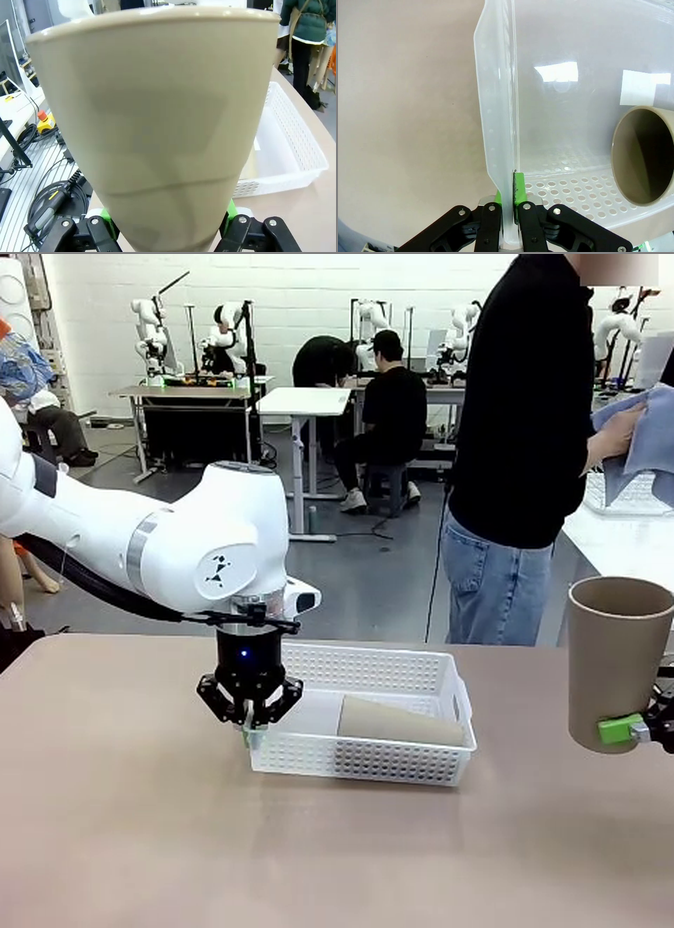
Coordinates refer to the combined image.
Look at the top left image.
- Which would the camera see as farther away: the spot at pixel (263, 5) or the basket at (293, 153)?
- The spot at pixel (263, 5)
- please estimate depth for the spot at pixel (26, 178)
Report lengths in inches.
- 23.3 inches
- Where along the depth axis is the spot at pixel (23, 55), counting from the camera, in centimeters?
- 248.0 centimeters
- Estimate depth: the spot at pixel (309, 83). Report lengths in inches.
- 79.6 inches
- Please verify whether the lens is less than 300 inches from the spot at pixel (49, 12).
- Yes
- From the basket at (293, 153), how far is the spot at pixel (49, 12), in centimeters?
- 459.9 centimeters
